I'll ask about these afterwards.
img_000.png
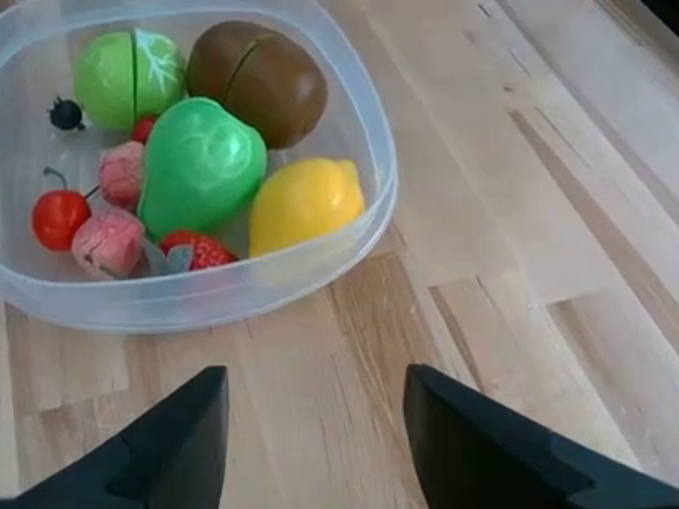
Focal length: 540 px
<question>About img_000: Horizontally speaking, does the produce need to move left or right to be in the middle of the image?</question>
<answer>right</answer>
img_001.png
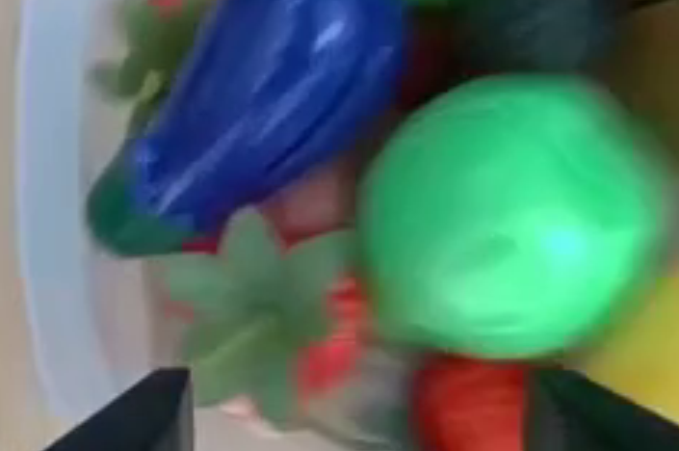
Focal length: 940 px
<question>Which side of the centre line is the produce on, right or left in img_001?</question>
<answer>right</answer>
